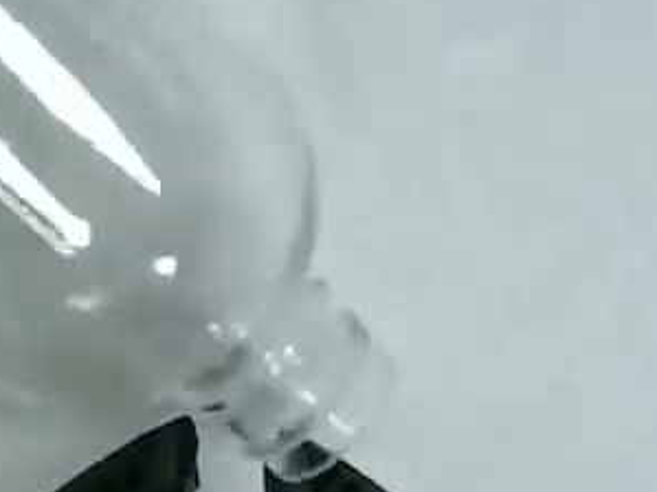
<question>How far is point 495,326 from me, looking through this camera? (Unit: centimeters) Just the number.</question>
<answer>13.7</answer>
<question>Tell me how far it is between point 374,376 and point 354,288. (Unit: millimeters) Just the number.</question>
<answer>13</answer>
